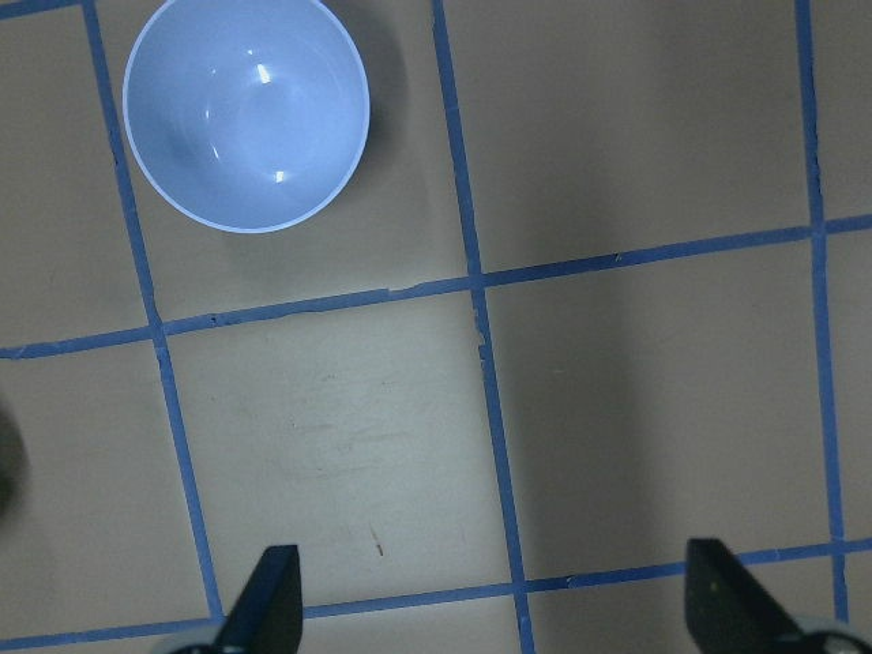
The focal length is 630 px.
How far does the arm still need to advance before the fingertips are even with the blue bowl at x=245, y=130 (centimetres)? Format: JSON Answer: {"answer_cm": 29.8}
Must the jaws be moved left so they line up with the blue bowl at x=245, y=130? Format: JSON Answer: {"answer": true}
